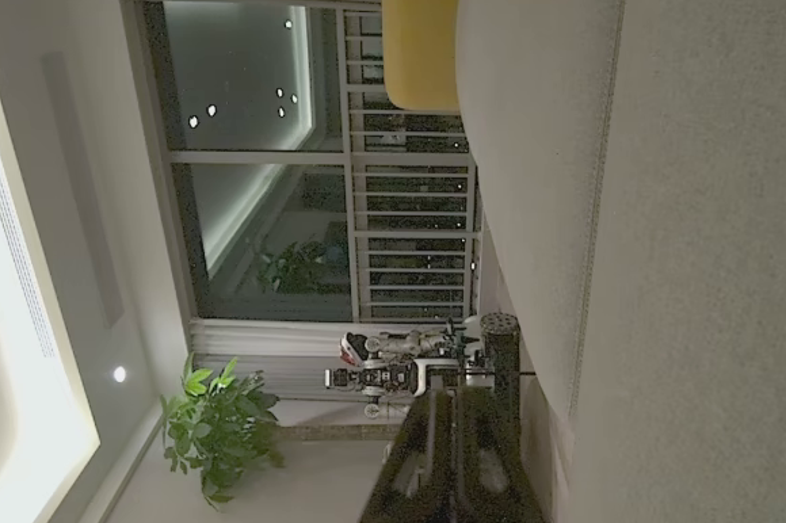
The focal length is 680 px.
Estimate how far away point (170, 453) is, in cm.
389.3
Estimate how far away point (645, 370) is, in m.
0.326
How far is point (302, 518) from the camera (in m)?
3.453
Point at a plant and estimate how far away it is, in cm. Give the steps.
Pixel: (217, 420)
Endpoints: (166, 438), (275, 426)
Span in the image = √((275 - 166)² + (438 - 426)²) = 110 px
Real span ≈ 62.5 cm
Depth = focal length × real span / span in the image = 680 × 62.5 / 110 = 386.4 cm
